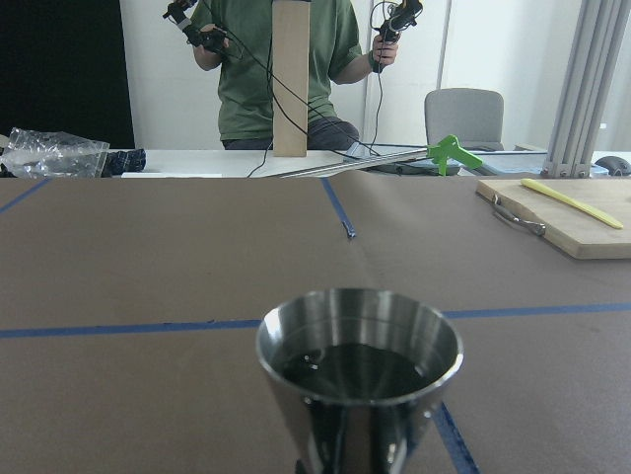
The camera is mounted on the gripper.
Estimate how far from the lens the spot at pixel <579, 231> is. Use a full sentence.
The camera sees the spot at pixel <579, 231> at a depth of 479 mm.

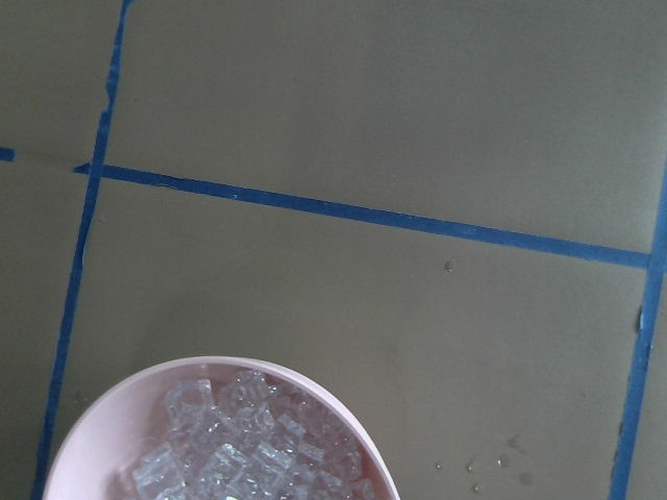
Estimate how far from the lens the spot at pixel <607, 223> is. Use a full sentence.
The camera sees the spot at pixel <607, 223> at a depth of 321 mm.

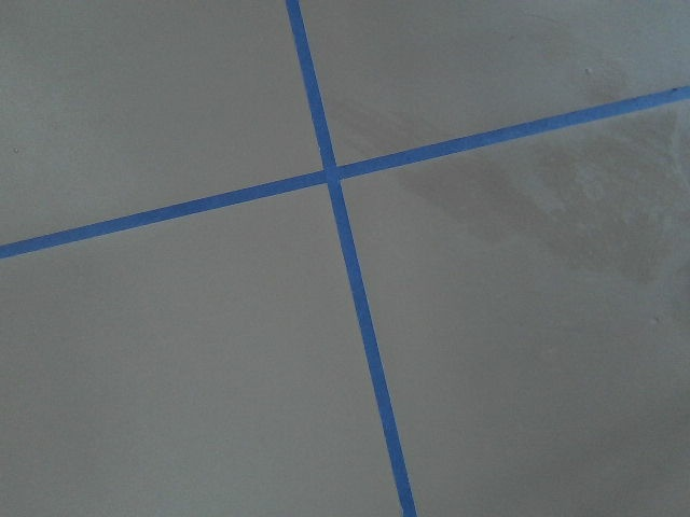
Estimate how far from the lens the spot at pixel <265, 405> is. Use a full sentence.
The camera sees the spot at pixel <265, 405> at a depth of 372 mm.

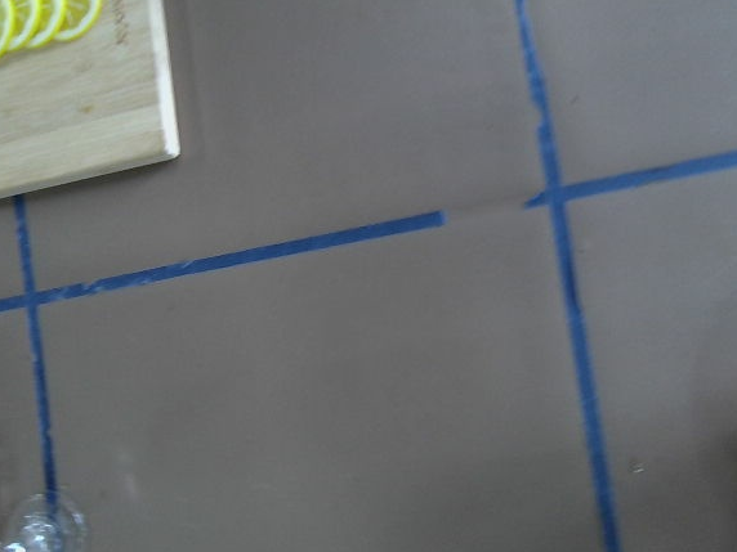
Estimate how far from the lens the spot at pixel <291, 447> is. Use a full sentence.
The camera sees the spot at pixel <291, 447> at a depth of 416 mm.

